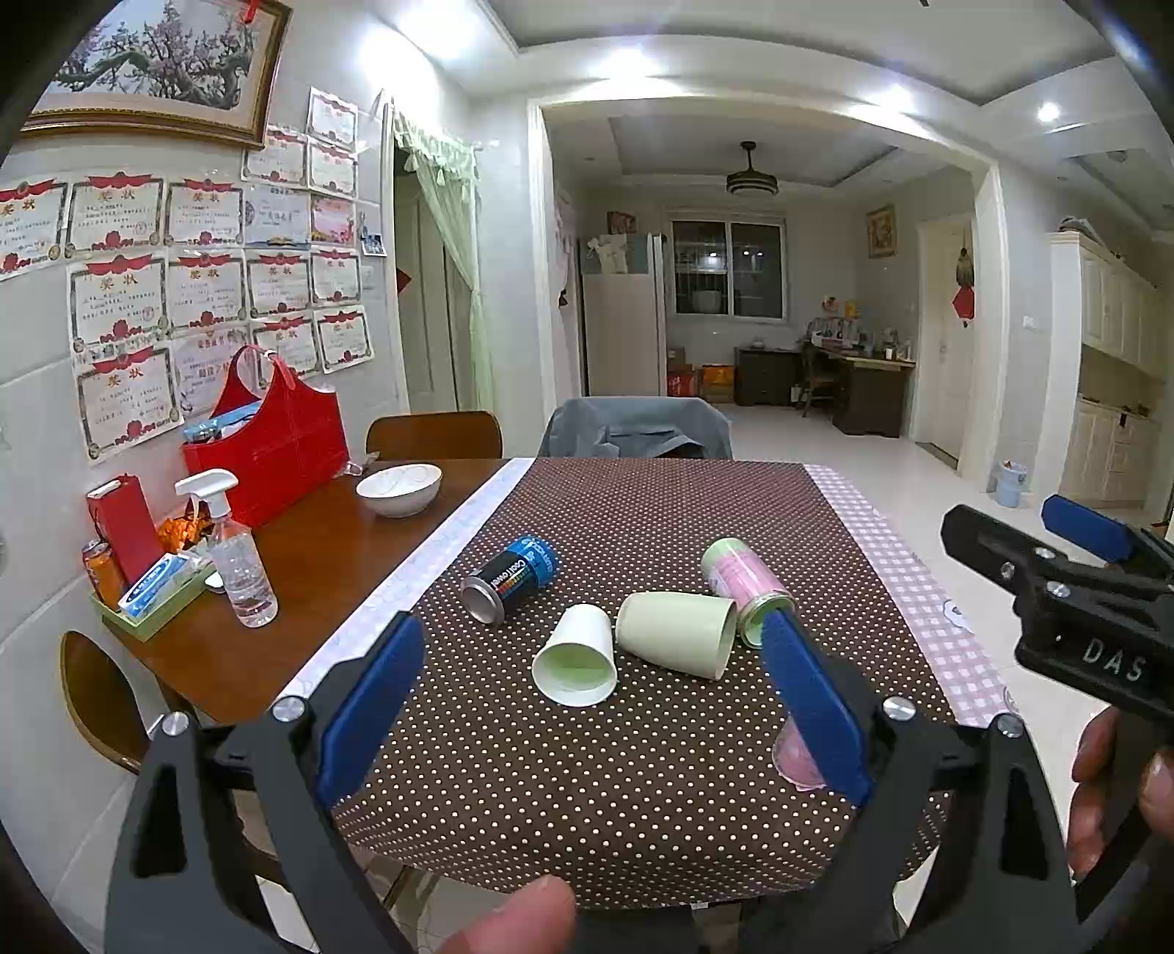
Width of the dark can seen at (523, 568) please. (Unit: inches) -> about 2.4 in
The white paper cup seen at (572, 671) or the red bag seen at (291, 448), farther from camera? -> the red bag
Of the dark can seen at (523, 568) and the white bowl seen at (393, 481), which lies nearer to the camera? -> the dark can
